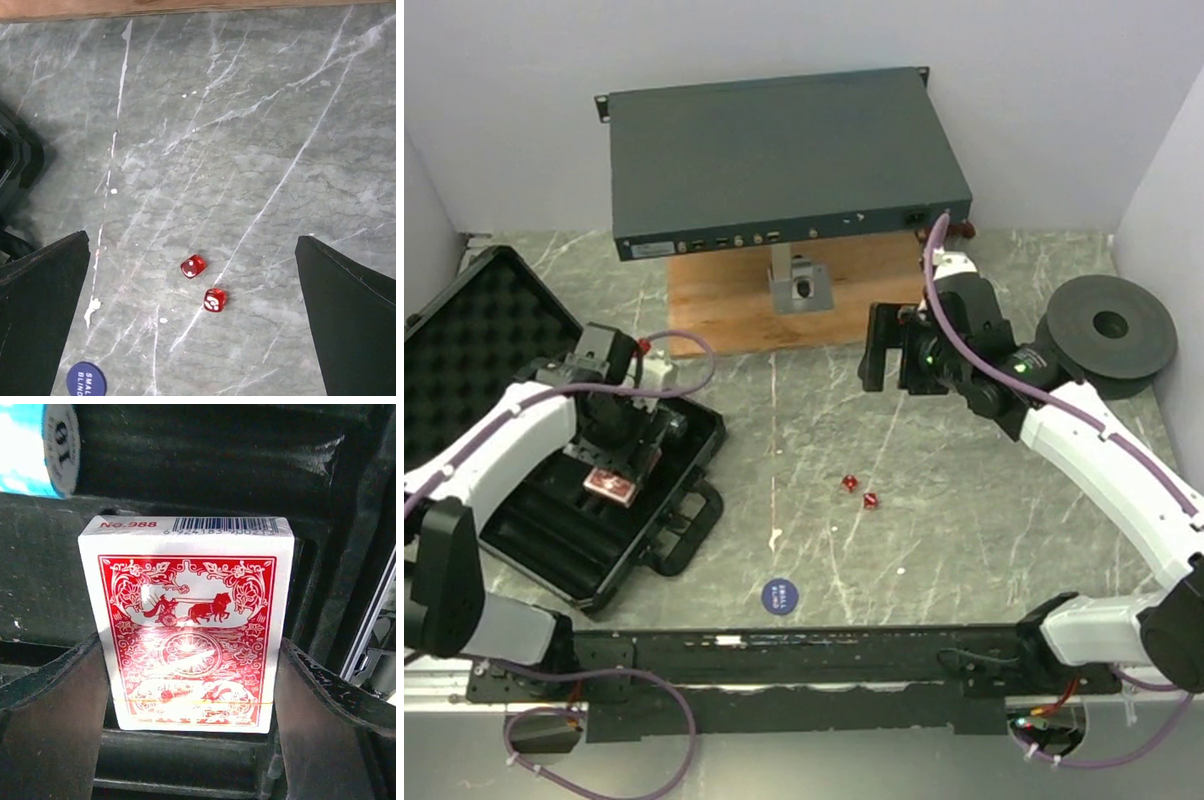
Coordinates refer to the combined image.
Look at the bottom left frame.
Estimate the distance between the fingertips and the red-backed card deck at (187,631). [cm]
The red-backed card deck at (187,631) is located 2.5cm from the end effector's fingertips.

